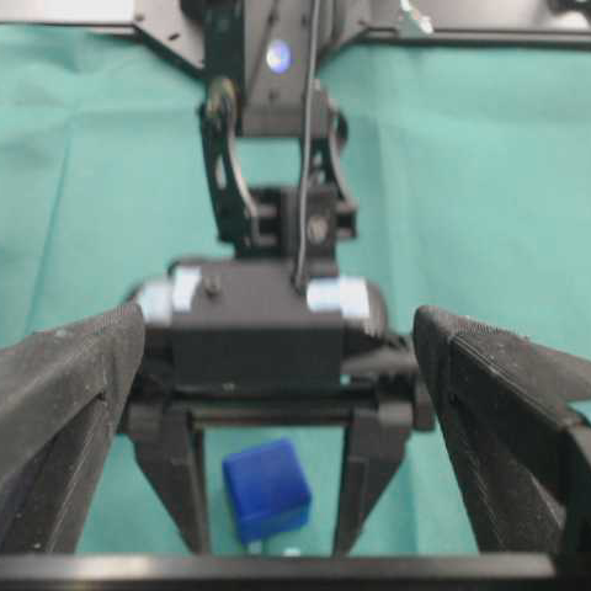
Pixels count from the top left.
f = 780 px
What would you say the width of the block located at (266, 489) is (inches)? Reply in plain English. Width-wise, the block located at (266, 489) comes in at 1.6 inches.
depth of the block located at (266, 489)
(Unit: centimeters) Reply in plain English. The distance from the camera to the block located at (266, 489) is 39.1 centimeters.
